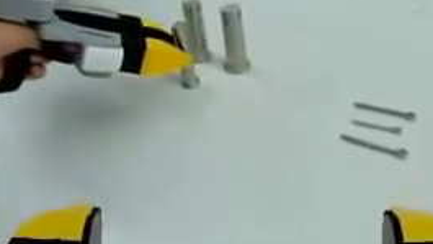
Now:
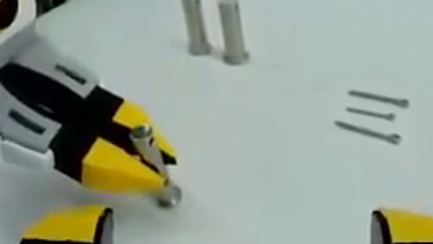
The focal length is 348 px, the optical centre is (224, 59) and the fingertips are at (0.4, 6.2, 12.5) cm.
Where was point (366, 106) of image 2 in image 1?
[371, 119]
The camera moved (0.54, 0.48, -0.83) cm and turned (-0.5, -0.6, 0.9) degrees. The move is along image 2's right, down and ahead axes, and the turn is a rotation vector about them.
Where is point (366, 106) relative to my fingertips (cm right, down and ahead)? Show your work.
In image 1: (371, 119)
Lens distortion: too large to triangulate
Estimated depth: about 26.7 cm
Right of the camera: about 11.6 cm
Down from the camera: about 3.8 cm
Offset = (right, down, depth) - fingertips = (11.6, 3.8, 26.7) - (0.4, 6.2, 12.5) = (11.2, -2.4, 14.2) cm
Is that point where the fingertips would close? no
